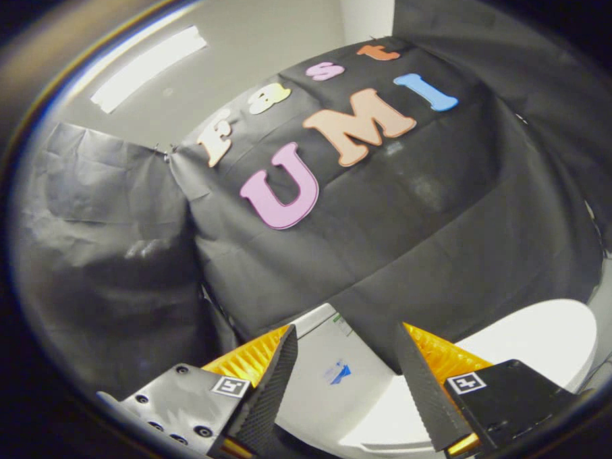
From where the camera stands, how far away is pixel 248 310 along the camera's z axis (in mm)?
739

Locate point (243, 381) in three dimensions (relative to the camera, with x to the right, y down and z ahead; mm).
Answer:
(-32, 73, 72)

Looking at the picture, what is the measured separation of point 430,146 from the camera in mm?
592

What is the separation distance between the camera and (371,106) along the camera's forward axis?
0.672 m

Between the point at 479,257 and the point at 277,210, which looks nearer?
the point at 479,257

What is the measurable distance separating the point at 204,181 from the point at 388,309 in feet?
3.238

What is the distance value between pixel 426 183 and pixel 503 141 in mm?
402

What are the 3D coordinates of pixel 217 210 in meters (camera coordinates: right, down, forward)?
(-0.385, -0.097, 0.902)

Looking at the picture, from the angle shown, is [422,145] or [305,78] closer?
[422,145]

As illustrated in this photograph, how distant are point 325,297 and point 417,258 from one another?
31.5 cm

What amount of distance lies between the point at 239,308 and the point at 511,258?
95.3cm

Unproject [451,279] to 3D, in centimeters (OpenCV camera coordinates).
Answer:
(41.7, 16.6, 52.4)

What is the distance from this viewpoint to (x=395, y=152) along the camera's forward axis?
634 millimetres

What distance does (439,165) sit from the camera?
0.579 meters

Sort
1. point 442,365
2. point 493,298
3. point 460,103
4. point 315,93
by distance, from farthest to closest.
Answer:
1. point 315,93
2. point 460,103
3. point 493,298
4. point 442,365

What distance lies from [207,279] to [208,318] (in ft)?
0.645

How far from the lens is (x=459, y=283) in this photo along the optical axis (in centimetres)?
51.2

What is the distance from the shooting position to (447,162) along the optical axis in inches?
22.41

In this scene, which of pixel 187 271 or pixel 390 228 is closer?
pixel 390 228

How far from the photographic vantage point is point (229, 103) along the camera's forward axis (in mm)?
963

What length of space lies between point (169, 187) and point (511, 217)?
142.5 centimetres

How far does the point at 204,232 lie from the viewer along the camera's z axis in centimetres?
89.4

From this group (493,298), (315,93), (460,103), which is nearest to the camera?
(493,298)
